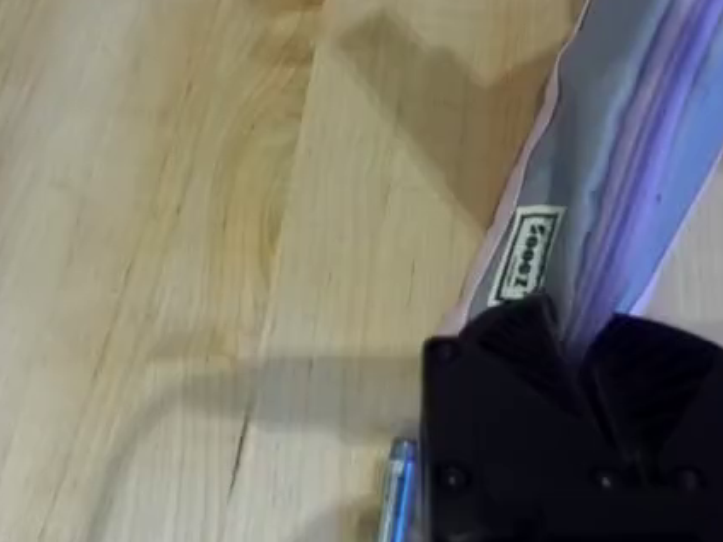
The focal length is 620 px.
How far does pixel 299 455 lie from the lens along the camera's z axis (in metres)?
0.253

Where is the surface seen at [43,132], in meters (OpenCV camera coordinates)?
(-0.149, -0.065, 0.306)

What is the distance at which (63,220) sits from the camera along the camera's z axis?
0.292 m

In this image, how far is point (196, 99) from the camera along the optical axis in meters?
0.307

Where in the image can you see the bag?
(640, 113)

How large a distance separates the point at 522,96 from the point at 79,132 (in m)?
0.212

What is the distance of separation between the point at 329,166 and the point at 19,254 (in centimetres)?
14.2

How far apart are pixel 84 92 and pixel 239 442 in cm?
18.5

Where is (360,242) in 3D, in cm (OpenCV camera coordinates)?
(0.0, -1.3, 27.9)

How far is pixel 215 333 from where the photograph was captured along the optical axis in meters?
0.271

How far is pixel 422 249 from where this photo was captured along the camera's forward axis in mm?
276

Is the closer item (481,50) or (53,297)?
(53,297)

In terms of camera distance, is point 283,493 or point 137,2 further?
point 137,2

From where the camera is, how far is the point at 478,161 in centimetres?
28.7

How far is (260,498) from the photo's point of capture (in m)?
0.250

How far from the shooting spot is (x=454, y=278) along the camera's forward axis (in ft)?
0.890

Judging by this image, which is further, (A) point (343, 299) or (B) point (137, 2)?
(B) point (137, 2)

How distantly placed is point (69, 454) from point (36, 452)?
13 millimetres
